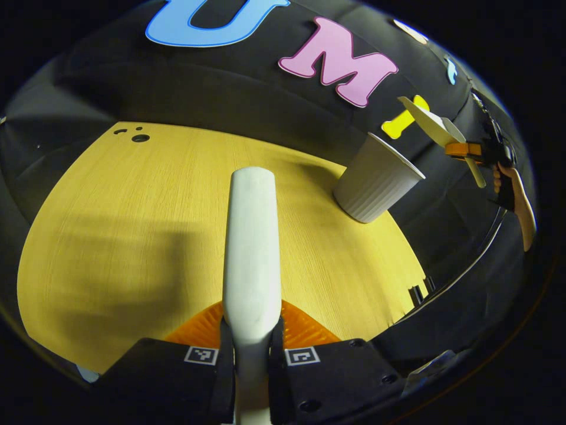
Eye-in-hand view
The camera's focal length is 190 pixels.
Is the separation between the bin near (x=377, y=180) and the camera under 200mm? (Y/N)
N
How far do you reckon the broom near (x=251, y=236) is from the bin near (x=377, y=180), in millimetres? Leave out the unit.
400
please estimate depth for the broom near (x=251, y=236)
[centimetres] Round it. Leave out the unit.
12
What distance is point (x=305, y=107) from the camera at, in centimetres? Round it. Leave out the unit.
50
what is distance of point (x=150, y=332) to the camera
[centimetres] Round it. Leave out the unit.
13
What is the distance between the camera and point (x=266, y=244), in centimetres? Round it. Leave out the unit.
12
